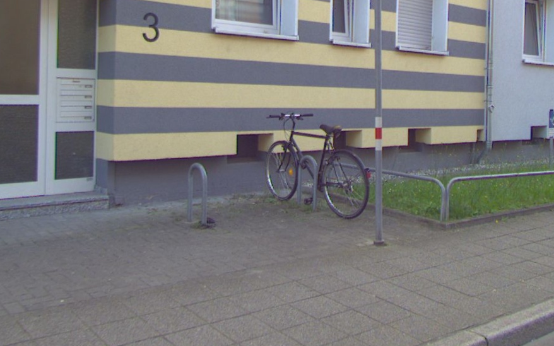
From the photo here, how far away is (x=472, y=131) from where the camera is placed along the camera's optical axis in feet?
34.6

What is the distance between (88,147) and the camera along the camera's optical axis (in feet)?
23.1

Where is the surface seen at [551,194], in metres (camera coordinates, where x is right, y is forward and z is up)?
(3.53, 7.95, -0.27)

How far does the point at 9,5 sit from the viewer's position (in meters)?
7.71

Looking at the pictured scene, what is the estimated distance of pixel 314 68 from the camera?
26.9 ft

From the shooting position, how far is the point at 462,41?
1016cm

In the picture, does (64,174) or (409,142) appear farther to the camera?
(409,142)

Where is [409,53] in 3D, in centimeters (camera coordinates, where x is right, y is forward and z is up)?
(205, 939, 176)

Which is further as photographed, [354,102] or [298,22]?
[354,102]

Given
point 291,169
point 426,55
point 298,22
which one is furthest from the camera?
point 426,55

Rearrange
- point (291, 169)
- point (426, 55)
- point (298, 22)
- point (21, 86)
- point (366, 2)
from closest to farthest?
point (21, 86) < point (291, 169) < point (298, 22) < point (366, 2) < point (426, 55)

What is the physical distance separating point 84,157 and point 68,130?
0.35 m

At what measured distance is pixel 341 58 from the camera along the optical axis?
27.9ft

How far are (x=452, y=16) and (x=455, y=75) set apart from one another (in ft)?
3.12

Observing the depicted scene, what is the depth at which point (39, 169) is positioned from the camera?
6.56 metres

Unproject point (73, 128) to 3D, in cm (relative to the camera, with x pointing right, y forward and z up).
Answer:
(-216, 680, 47)

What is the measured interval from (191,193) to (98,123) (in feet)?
4.78

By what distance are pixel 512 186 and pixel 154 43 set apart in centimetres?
472

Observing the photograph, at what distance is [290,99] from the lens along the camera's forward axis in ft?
26.3

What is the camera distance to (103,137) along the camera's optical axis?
6.83 m

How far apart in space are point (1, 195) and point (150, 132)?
5.13 ft

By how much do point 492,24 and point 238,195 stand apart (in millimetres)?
5695

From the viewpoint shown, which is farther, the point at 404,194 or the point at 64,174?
the point at 404,194
